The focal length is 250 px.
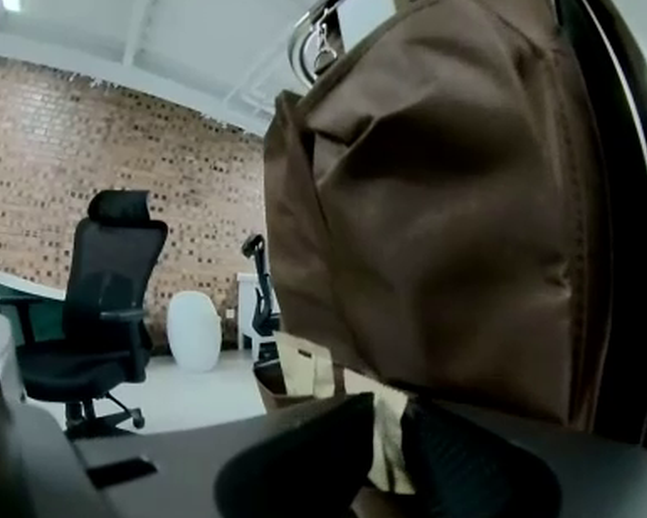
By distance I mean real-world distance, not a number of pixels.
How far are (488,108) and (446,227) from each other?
1.65 inches

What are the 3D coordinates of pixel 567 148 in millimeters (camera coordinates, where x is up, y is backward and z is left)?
(36, -51, -71)

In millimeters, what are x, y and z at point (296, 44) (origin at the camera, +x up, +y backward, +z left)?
(258, -267, 48)

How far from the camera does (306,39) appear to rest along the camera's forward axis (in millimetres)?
256

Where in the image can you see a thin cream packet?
(389, 458)

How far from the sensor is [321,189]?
121 millimetres

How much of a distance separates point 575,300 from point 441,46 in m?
0.10

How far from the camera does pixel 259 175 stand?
2.91 meters

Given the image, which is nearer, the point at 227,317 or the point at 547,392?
the point at 547,392

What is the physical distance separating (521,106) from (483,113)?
0.01m

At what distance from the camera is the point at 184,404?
1546 millimetres

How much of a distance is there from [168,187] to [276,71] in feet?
4.82

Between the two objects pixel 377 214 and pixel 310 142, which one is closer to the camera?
pixel 377 214

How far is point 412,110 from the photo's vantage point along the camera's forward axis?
72 mm

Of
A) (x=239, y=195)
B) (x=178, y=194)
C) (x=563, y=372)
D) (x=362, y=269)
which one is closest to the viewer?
(x=563, y=372)

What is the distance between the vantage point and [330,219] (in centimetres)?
12.5

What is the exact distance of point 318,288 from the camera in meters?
0.18

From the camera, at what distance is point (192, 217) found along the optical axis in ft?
8.27
